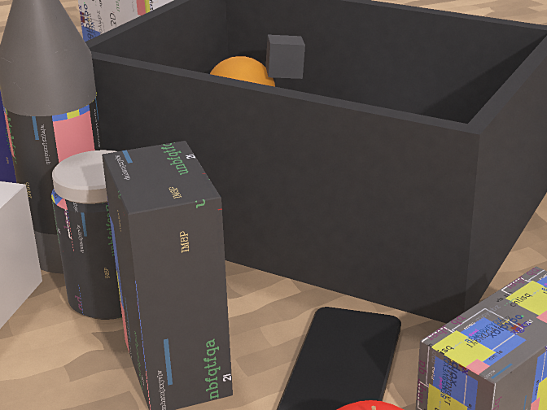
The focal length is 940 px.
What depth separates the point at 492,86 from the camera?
0.91 metres

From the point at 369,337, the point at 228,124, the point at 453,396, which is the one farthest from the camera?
the point at 228,124

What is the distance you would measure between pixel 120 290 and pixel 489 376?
0.28 metres

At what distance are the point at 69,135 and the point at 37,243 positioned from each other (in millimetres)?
111

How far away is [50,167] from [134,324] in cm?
18.8

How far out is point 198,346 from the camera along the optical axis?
654 mm

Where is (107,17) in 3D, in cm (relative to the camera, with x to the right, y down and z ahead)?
(-21.7, -24.6, 124.5)

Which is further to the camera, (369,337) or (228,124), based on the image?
(228,124)

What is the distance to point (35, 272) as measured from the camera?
809 millimetres

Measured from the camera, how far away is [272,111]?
2.451 feet

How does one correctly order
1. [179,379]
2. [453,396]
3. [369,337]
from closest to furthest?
[453,396] → [179,379] → [369,337]

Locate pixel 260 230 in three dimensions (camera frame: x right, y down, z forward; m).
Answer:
(-0.011, 0.022, 0.809)

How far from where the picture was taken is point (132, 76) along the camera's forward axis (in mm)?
804

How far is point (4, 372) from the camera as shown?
2.353 ft

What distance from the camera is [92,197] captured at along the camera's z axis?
713mm

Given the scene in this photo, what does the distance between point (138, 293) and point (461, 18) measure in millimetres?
452

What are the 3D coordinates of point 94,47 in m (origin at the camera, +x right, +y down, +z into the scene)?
(-0.159, -0.140, 0.847)

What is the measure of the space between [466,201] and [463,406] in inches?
6.43

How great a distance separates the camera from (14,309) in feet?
2.56

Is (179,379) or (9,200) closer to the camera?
(179,379)

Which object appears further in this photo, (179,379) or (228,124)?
(228,124)

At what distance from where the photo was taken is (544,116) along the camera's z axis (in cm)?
85.1

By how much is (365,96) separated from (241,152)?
249 millimetres
